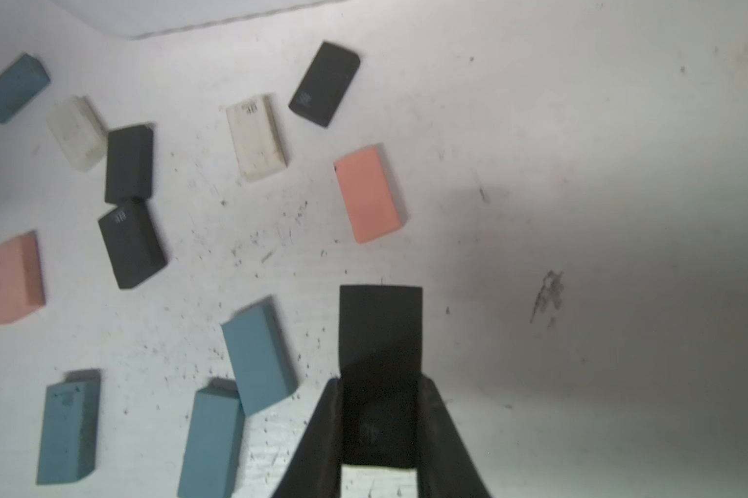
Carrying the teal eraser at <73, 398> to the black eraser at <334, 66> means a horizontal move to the right in the frame.
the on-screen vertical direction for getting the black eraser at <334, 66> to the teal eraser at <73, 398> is down
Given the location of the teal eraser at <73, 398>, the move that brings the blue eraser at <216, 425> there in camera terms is 8 cm to the left, 0 cm up and 1 cm forward.
